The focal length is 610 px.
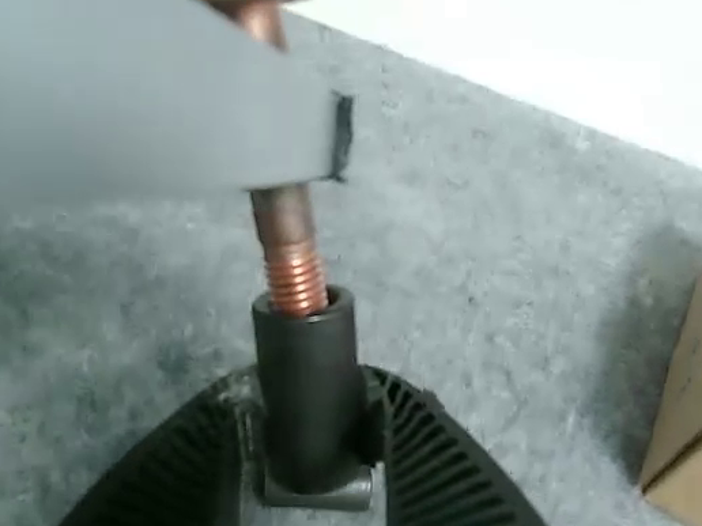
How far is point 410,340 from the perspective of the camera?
0.266 meters

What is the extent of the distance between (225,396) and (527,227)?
27.0 cm

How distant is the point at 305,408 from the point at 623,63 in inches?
15.00

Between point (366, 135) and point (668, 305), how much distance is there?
0.199m

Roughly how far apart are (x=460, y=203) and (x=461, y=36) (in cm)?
15.2

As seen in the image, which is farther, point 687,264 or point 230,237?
point 687,264

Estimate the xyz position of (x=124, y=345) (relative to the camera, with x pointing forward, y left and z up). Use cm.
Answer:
(23.9, 8.8, -3.2)

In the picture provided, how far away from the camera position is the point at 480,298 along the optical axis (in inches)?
11.57

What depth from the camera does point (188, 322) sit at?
25.3cm

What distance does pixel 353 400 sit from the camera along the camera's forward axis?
0.109 metres

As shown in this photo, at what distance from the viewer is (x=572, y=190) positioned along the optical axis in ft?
1.249

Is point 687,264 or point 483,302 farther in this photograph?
point 687,264

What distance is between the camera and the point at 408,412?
0.108m

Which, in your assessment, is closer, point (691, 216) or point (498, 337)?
point (498, 337)

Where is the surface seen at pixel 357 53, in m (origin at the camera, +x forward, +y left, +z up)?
(0.475, -0.005, 0.162)

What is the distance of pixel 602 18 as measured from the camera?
391mm

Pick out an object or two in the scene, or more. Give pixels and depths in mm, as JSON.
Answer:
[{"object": "black cylindrical sleeve", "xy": [304, 354], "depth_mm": 101}]

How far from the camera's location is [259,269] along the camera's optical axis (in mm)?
283
